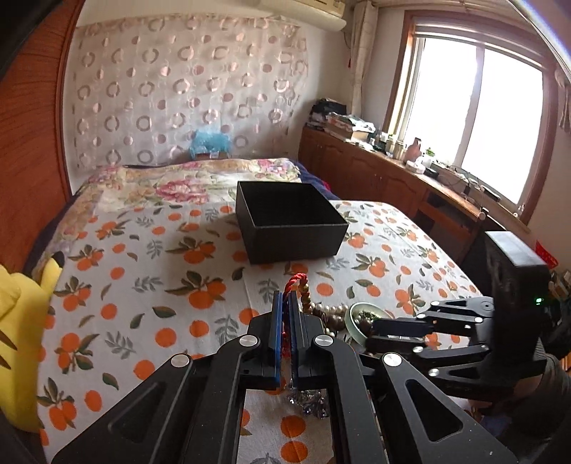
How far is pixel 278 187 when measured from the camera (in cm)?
35.0

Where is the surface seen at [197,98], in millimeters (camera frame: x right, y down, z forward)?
(-777, -1281, 1530)

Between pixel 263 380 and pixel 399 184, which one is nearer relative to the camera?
pixel 263 380

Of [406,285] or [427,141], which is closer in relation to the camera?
[406,285]

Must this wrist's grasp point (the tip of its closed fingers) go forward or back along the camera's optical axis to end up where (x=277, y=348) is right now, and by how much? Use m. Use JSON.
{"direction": "back", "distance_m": 0.047}

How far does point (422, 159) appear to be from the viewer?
128.1cm

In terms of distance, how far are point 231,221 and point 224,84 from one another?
190.6cm

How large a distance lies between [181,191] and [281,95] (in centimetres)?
152.3

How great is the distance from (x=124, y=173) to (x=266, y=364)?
1.405 meters

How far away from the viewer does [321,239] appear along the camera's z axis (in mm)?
279

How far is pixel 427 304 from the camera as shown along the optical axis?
264 mm

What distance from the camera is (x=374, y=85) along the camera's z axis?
1.636 m

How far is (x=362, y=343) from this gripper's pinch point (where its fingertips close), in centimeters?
10.8

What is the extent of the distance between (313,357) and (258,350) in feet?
0.071

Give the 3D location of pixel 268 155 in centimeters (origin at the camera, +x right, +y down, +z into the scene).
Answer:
(-17.2, -91.3, 215.2)

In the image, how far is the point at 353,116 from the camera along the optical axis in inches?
69.63

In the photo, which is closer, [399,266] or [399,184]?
[399,266]

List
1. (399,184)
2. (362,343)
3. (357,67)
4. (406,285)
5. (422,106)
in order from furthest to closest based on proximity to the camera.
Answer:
(357,67) > (422,106) > (399,184) > (406,285) > (362,343)

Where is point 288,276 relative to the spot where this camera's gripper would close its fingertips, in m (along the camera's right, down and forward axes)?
(0.004, 0.006, 0.135)

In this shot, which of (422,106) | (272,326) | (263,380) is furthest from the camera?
(422,106)

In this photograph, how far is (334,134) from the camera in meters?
1.806

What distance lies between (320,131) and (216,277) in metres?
2.113

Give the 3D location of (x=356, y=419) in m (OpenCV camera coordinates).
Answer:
(0.019, 0.047, 0.042)

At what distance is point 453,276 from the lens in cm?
33.2

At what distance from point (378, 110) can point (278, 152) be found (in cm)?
113.7

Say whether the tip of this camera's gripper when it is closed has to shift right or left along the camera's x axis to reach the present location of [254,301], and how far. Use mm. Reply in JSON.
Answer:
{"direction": "left", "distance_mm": 32}

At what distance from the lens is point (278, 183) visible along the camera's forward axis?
34.6 centimetres
